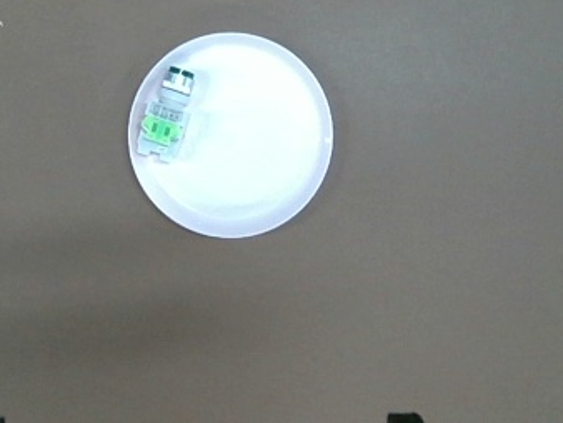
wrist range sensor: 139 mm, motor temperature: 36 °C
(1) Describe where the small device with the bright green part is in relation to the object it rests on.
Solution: It is on the plate, near the plate's left edge.
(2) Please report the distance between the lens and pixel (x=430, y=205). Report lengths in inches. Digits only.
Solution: 23.9
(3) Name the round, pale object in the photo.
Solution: A white plate
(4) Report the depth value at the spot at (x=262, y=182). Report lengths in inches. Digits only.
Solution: 23.3
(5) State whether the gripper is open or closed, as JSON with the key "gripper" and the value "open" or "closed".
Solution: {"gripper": "open"}
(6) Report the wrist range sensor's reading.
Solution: 139 mm
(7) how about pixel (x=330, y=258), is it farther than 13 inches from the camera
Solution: Yep.
